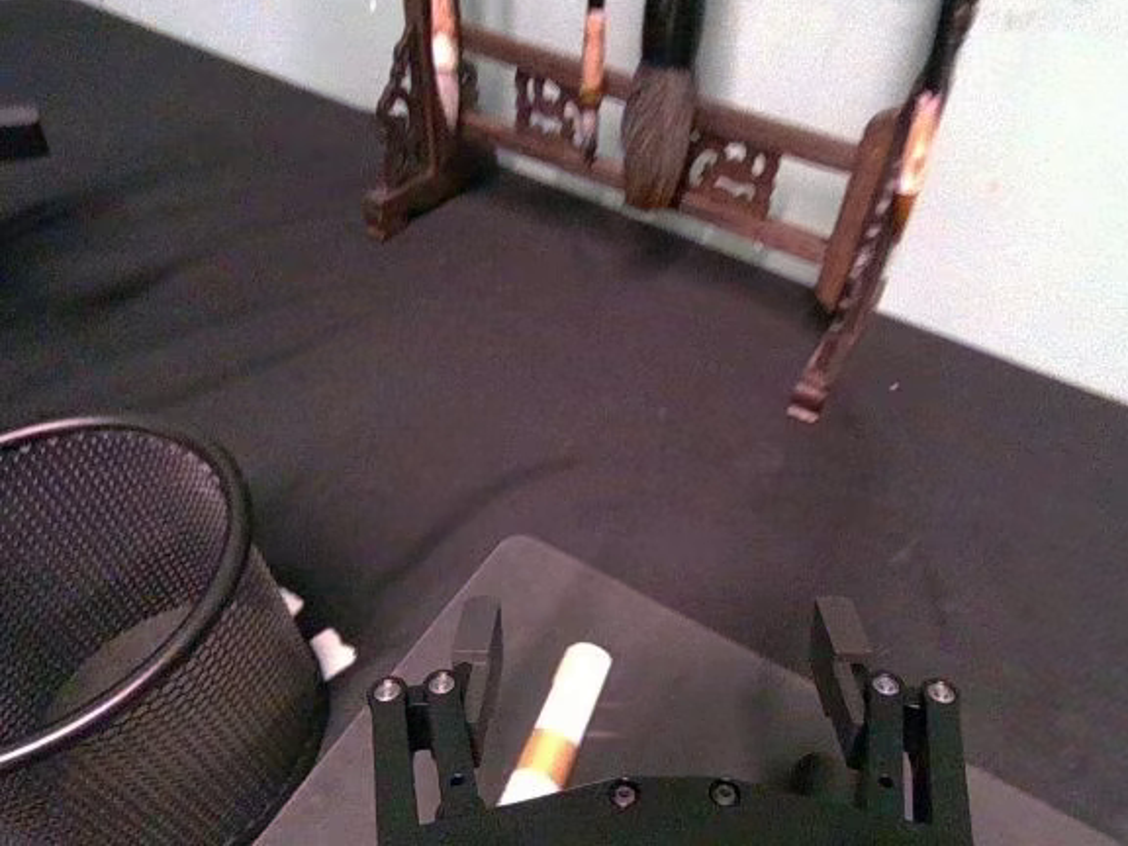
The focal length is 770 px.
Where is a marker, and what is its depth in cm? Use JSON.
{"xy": [553, 725], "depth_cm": 22.6}
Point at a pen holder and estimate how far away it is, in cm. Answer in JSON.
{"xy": [124, 582], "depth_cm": 23.4}
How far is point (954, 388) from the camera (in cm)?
36.4
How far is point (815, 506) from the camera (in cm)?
30.9
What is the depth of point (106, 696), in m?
0.145
